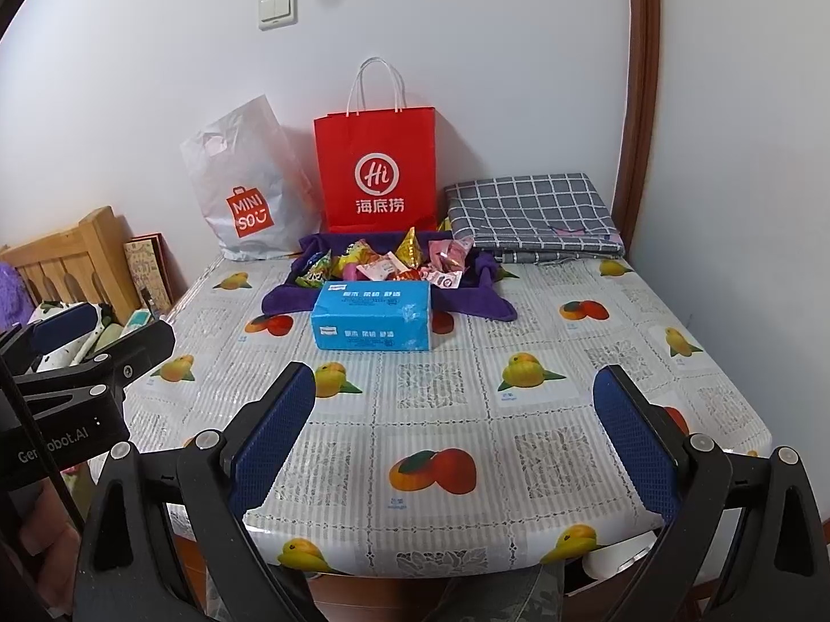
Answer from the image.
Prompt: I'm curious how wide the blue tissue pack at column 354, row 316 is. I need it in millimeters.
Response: 94 mm

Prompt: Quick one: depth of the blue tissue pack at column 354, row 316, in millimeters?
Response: 428 mm

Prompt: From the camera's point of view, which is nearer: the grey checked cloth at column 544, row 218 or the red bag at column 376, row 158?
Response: the red bag

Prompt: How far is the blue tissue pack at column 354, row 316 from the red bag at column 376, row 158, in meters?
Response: 0.332 m

